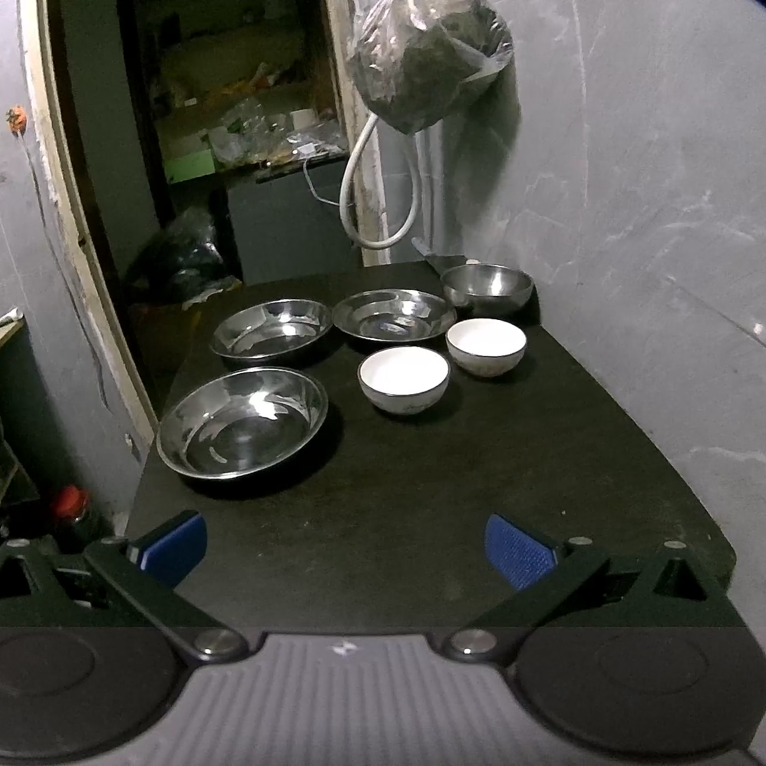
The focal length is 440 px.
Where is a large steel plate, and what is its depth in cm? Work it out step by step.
Pixel: (244, 429)
Edges: (160, 451), (327, 395)
Apparent size = √((327 − 160)² + (451 − 395)²) = 176 px
Actual size ≈ 16.2 cm
Distance = focal length × actual size / apparent size = 440 × 16.2 / 176 = 40.5 cm
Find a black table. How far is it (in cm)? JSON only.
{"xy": [459, 489], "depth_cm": 33.2}
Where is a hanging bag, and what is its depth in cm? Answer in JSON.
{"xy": [418, 65], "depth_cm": 42.2}
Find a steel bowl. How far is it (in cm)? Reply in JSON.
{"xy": [488, 283], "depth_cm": 56.9}
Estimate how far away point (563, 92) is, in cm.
32.9
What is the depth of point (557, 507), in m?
0.301
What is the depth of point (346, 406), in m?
0.436
